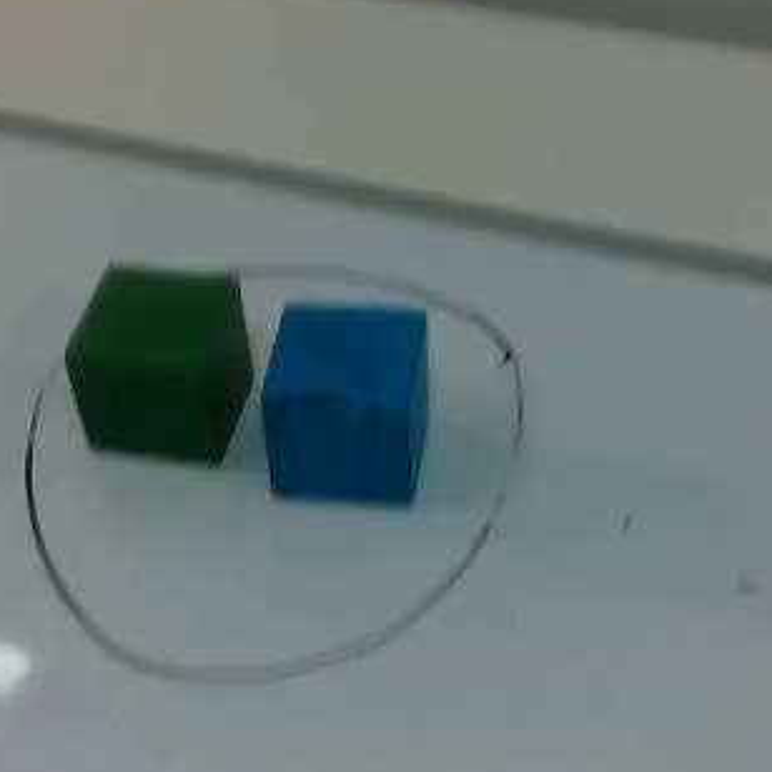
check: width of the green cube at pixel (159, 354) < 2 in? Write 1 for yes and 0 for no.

0

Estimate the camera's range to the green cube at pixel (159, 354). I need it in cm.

50.0 cm

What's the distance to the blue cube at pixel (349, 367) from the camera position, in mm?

486 mm

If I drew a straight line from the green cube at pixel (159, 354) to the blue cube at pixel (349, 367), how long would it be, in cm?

6.4 cm

